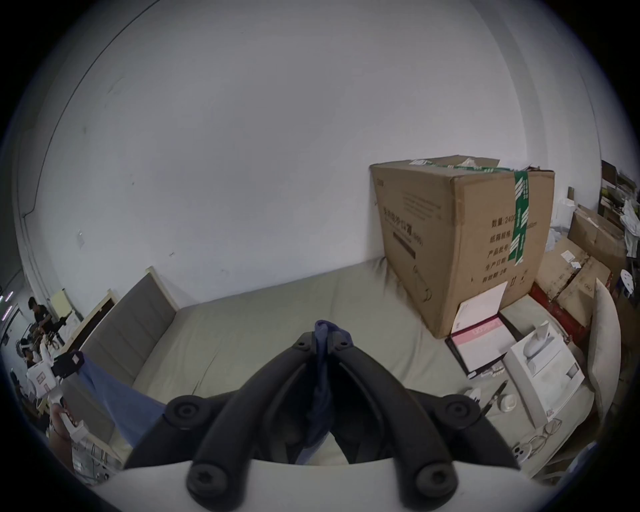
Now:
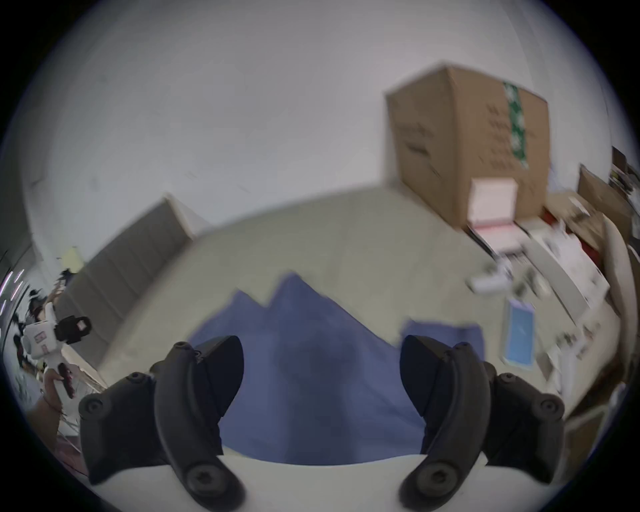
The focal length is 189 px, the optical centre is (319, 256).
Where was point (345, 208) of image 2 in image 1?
[327, 306]
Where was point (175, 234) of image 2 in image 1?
[162, 310]
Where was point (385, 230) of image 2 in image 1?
[366, 347]
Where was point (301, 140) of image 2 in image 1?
[279, 224]
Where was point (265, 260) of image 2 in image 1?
[251, 372]
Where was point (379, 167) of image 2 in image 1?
[363, 247]
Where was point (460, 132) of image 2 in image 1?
[454, 261]
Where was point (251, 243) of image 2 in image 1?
[236, 341]
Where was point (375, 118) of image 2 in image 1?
[358, 195]
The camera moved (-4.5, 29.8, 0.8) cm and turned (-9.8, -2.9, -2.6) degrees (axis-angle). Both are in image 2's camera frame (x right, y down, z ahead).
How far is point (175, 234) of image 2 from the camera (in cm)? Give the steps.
Match in image 1: (162, 310)
Lens distortion: too large to triangulate
Estimated depth ≈ 106.5 cm
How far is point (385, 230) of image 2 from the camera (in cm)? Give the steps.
Match in image 1: (366, 347)
Lens distortion: too large to triangulate
Estimated depth ≈ 60.8 cm
